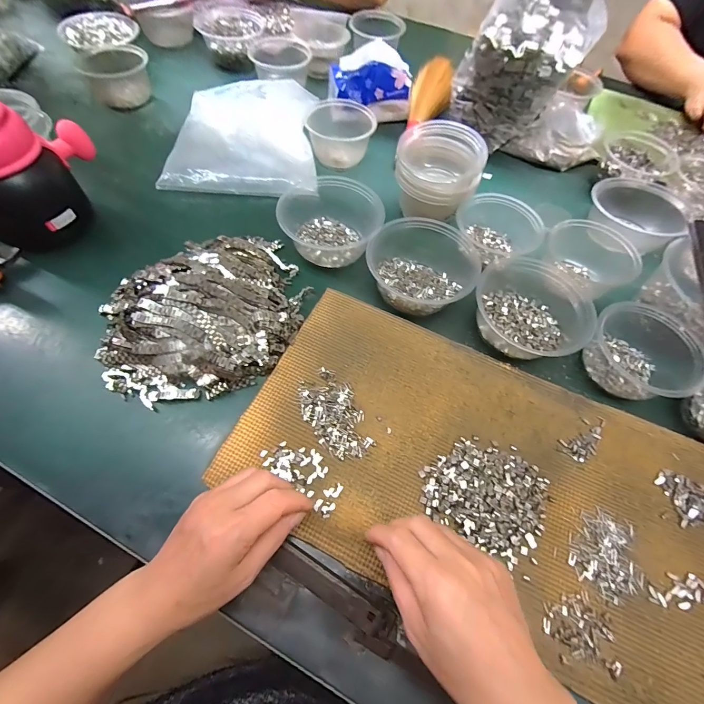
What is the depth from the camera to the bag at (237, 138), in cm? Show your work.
Edge pixels: (155, 182), (316, 182)
Real size across the view ≈ 26.9 cm
Size in the image = 316 - 155 = 161 px
Focal length ≈ 340 px
Distance = focal length × real size / size in the image = 340 × 26.9 / 161 = 56.8 cm
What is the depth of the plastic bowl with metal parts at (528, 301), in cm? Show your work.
Edge pixels: (476, 312), (596, 312)
Real size across the view ≈ 14.8 cm
Size in the image = 596 - 476 = 120 px
Distance = focal length × real size / size in the image = 340 × 14.8 / 120 = 41.9 cm
